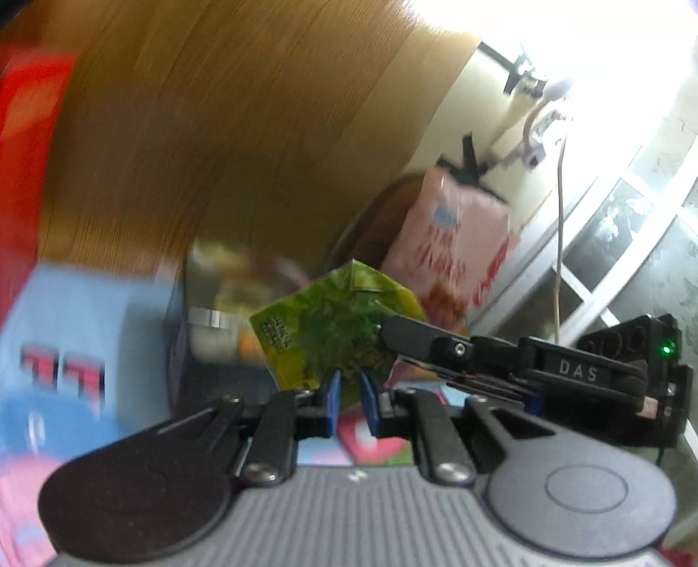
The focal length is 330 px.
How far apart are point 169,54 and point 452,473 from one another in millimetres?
319

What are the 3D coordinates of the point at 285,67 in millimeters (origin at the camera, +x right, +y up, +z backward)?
(-63, 206, -230)

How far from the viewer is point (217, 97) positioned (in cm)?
22.5

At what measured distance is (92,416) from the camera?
159 mm

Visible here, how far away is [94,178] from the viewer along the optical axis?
0.21 metres

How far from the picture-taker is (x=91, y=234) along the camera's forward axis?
0.25 m

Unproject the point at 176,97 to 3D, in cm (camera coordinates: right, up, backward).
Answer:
(-15.6, 17.4, -20.8)

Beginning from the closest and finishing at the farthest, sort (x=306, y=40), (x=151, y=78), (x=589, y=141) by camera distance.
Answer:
(x=151, y=78) < (x=306, y=40) < (x=589, y=141)

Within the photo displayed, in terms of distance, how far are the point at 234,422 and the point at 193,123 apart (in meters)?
0.27

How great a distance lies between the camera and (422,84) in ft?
0.96

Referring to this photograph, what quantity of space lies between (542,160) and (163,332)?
53.2 centimetres

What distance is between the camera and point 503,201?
510 mm

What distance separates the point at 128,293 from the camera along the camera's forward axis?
0.857ft

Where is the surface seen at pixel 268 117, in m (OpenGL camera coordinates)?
(-0.081, 0.169, -0.259)

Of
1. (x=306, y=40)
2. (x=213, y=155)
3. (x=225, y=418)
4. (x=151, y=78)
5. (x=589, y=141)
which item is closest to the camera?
(x=225, y=418)

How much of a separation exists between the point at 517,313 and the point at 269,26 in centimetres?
71.8

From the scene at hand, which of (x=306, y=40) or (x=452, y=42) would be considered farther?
(x=452, y=42)

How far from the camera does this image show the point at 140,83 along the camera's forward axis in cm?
18.2

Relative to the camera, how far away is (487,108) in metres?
0.37

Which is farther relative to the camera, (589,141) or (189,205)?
(589,141)

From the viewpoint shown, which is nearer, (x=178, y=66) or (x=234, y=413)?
(x=234, y=413)

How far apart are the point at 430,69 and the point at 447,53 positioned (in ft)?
0.11

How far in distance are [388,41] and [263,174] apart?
0.19 m
